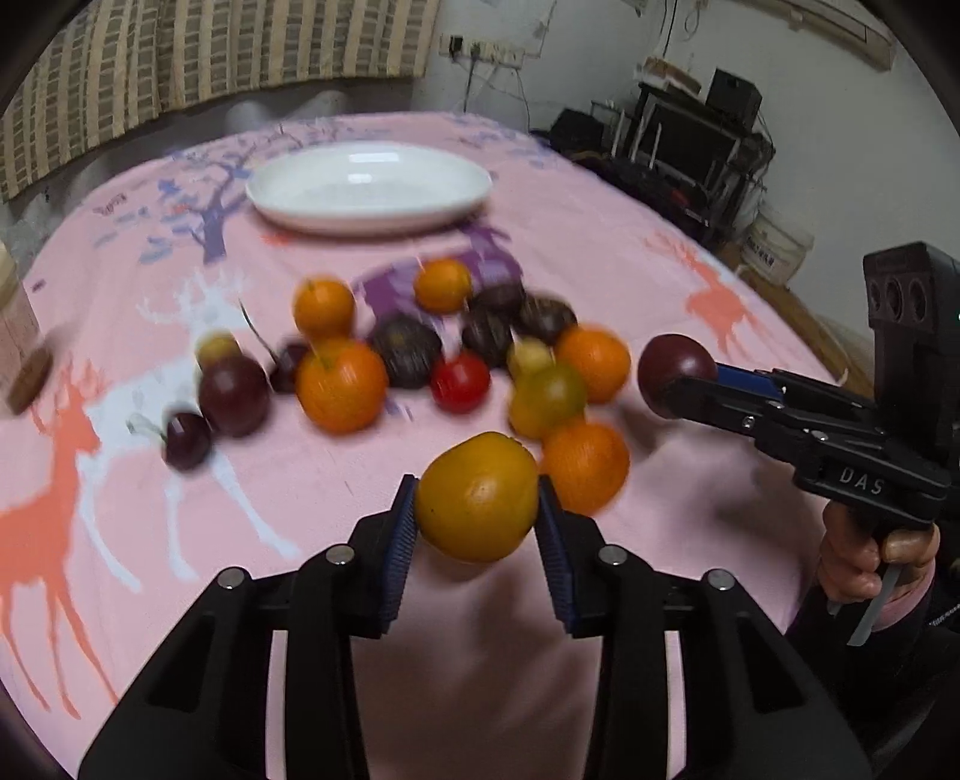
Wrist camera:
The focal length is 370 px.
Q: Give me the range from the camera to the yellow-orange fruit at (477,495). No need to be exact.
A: It's about 10 centimeters away.
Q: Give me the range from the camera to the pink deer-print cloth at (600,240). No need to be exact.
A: It's about 36 centimeters away.
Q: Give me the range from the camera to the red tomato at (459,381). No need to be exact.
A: It's about 17 centimeters away.
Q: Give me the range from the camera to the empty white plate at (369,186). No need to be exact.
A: It's about 35 centimeters away.
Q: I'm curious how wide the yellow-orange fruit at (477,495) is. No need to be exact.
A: 3 centimeters, roughly.
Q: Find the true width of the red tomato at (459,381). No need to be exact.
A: 3 centimeters wide.
